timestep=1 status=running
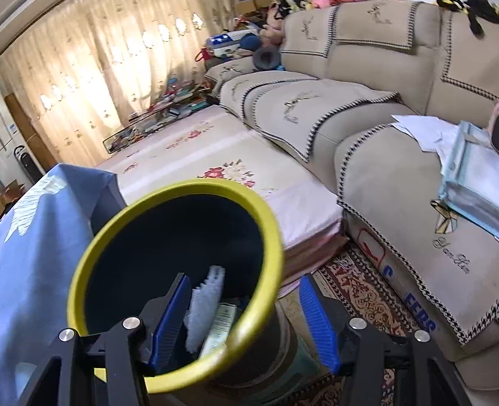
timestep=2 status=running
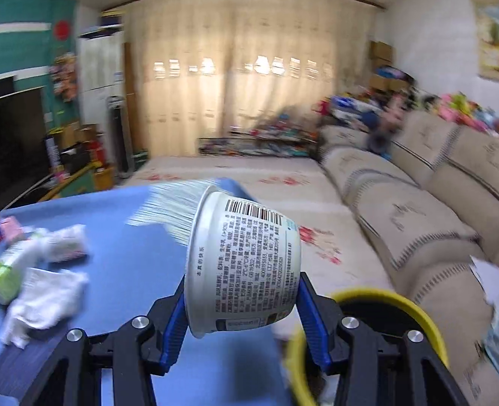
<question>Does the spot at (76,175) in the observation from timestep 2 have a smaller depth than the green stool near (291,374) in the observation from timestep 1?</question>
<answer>No.</answer>
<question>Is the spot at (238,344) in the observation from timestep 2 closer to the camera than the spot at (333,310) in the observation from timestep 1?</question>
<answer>No.</answer>
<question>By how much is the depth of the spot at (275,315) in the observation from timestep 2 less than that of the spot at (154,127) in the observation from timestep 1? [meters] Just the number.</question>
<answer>2.096</answer>
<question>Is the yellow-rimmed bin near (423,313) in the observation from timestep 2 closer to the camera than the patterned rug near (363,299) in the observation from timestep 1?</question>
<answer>Yes.</answer>
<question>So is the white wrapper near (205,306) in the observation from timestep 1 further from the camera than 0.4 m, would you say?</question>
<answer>No.</answer>
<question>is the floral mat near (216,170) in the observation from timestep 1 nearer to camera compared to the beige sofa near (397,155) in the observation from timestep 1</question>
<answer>No.</answer>
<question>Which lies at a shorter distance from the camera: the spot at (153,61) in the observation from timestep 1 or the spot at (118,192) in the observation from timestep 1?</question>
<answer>spot at (118,192) in the observation from timestep 1</answer>
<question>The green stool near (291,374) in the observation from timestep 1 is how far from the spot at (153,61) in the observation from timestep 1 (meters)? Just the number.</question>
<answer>2.904</answer>
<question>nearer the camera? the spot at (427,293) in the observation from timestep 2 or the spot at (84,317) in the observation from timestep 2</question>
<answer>spot at (84,317) in the observation from timestep 2</answer>
